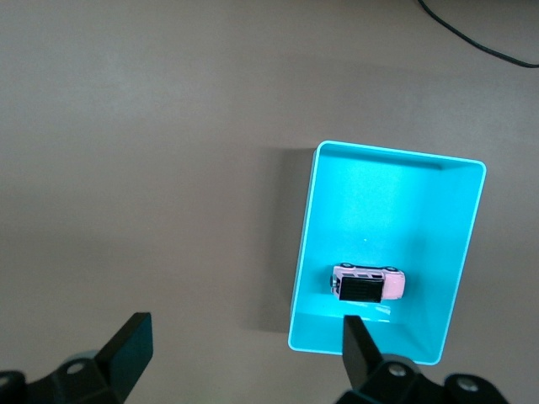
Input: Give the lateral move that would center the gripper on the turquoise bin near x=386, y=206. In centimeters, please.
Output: right 20.4 centimetres
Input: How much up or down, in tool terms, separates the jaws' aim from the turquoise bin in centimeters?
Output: up 1.1 centimetres
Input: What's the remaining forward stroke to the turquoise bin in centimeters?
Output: 37.6 centimetres
